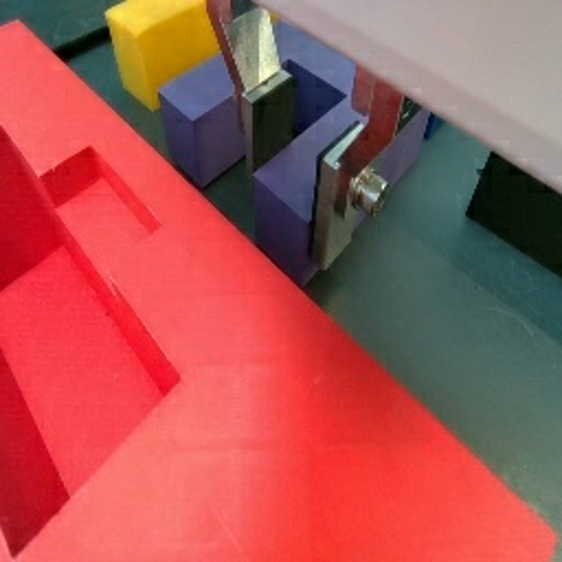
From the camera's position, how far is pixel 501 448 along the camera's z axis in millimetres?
116

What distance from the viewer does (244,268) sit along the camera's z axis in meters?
0.09

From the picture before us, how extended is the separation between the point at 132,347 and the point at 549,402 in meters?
0.15

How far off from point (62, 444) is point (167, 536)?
7.3cm

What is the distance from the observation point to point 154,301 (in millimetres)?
80

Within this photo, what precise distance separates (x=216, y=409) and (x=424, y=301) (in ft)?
0.36

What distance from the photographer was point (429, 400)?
0.12m

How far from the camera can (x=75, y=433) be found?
0.11m

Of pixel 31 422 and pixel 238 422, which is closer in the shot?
pixel 238 422

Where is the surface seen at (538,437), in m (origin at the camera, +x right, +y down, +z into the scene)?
(0.092, 0.040, 0.118)

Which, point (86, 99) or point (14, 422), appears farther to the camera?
point (86, 99)

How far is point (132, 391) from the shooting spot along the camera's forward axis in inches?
4.64

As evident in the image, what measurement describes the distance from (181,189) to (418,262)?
110 mm

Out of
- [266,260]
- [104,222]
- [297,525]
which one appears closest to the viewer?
[297,525]

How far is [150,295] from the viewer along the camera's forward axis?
0.267ft

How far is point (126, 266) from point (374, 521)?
69 millimetres

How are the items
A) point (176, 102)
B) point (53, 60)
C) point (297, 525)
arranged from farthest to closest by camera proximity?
1. point (176, 102)
2. point (53, 60)
3. point (297, 525)

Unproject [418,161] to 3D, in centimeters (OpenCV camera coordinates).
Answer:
(8.1, -5.2, 19.4)

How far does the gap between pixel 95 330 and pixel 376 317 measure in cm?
11.1

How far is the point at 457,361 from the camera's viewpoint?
0.435ft

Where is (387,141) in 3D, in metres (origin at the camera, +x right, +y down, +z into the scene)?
(0.033, -0.031, 0.100)

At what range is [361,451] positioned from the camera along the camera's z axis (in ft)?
0.21

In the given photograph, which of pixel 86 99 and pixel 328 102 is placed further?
pixel 328 102
